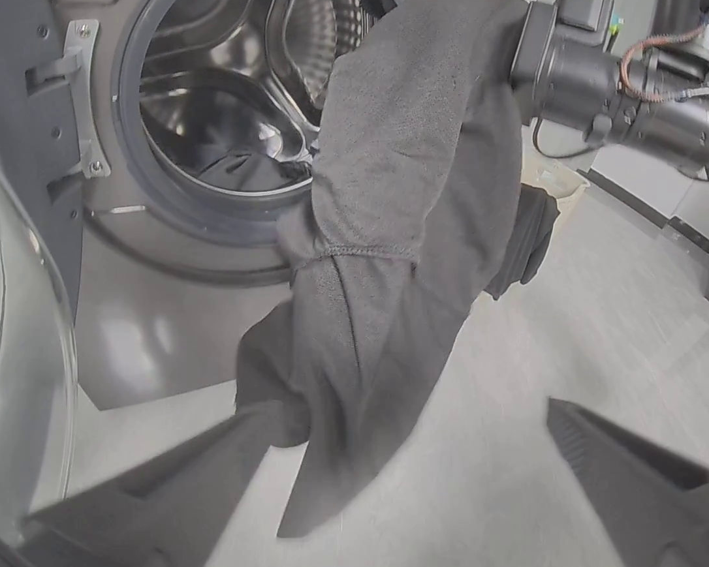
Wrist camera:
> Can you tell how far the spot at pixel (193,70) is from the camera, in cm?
45.5
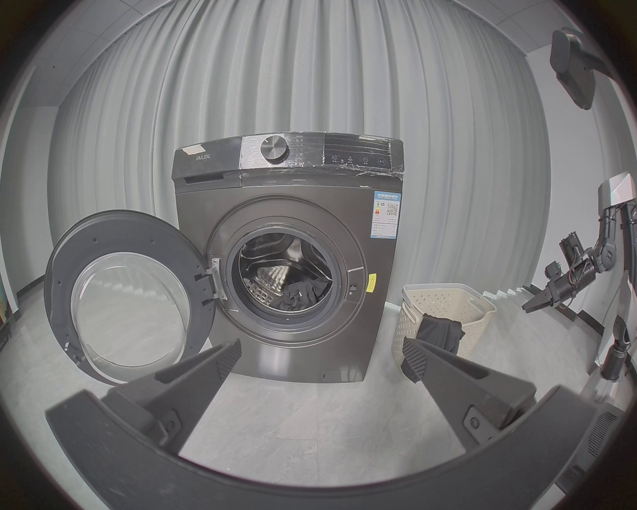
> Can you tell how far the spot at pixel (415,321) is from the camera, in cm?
54.3
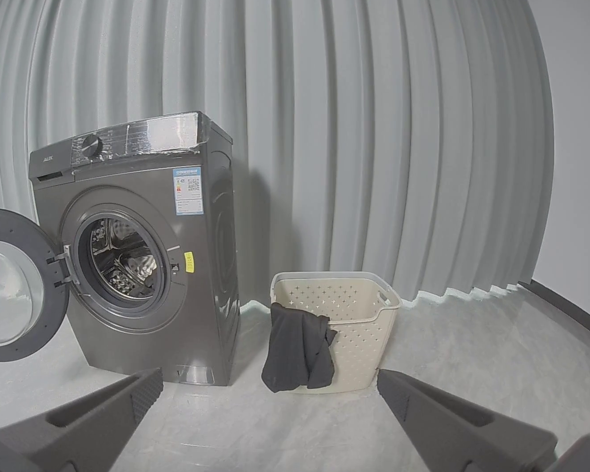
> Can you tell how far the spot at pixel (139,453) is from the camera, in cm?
38.1
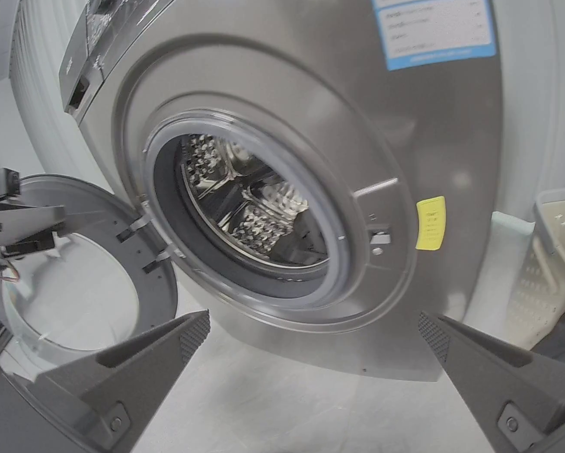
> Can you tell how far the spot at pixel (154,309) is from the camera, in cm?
43.4
